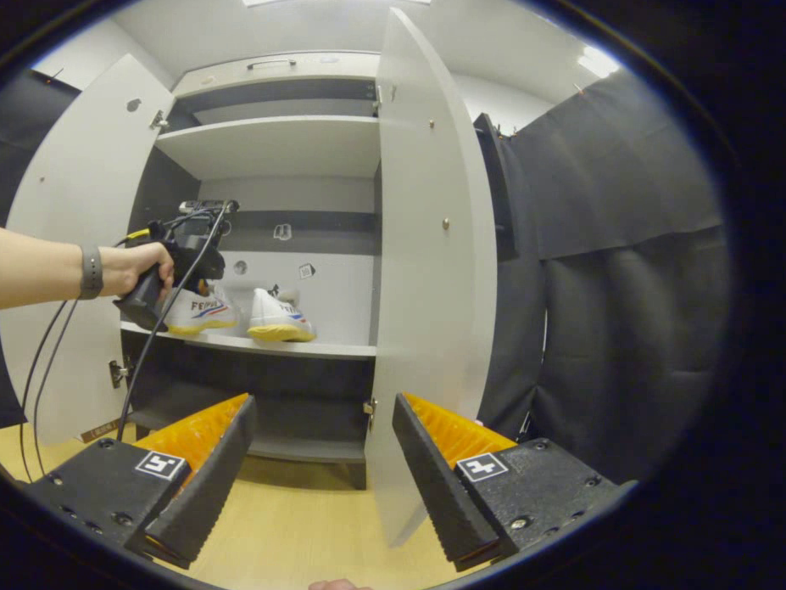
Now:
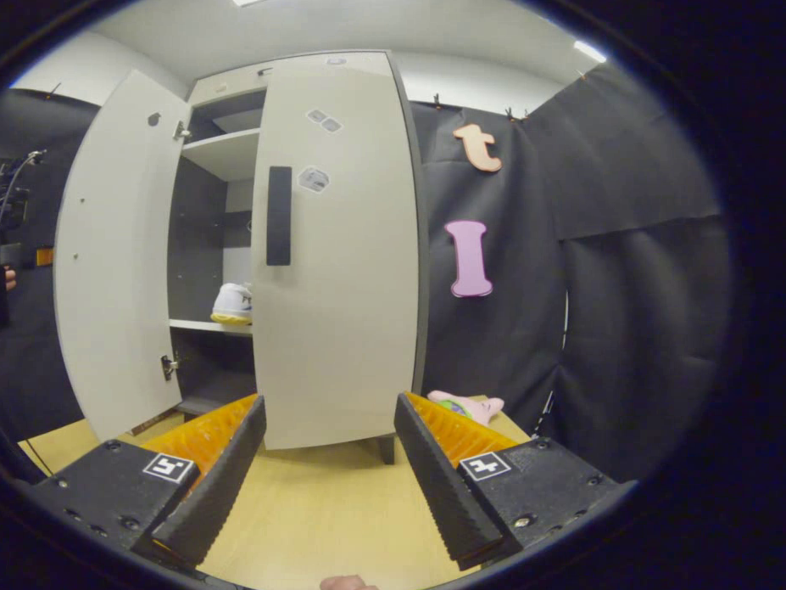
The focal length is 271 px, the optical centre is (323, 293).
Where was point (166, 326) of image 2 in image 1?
[117, 328]
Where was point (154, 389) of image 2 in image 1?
[103, 395]
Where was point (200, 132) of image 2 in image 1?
[178, 123]
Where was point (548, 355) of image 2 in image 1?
[525, 376]
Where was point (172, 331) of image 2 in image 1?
[123, 334]
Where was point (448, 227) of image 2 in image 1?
hidden
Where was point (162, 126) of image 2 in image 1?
[140, 113]
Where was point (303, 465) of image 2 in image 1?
[267, 488]
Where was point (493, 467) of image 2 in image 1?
on the gripper
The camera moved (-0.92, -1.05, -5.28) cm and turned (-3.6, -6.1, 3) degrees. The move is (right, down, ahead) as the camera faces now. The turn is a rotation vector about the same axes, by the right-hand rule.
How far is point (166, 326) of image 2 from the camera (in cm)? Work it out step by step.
Same point in image 1: (117, 328)
Lens distortion: too large to triangulate
Estimated depth ≈ 48.8 cm
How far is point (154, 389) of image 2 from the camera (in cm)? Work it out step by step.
Same point in image 1: (103, 395)
Lens distortion: too large to triangulate
Estimated depth ≈ 42.8 cm
